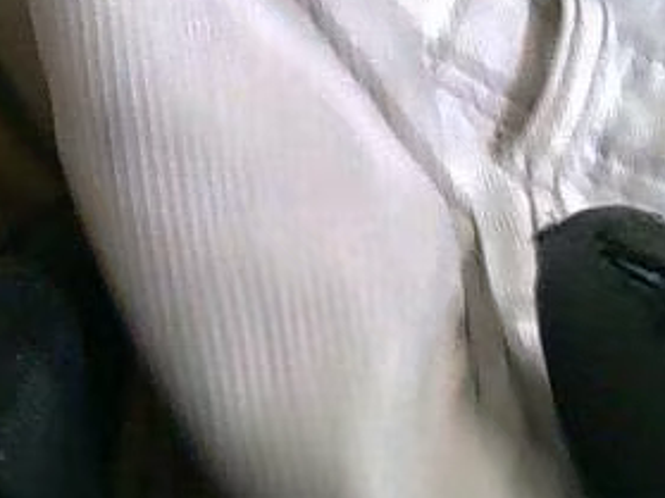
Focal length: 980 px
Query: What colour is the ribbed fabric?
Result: White or very pale grey
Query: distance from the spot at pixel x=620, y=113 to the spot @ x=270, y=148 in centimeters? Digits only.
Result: 7.8
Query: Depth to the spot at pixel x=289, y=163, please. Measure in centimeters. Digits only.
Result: 7.5
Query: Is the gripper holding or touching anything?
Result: It seems to be against the pale fabric, but a firm grip isn't clear.
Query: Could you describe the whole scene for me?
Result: This is a blurry close-up of pale fabric, with a finely ribbed section running down the left and middle and folds and seams toward the upper right. Dark shapes sit at the lower left and the right edge, and the one on the right has a rounded top.
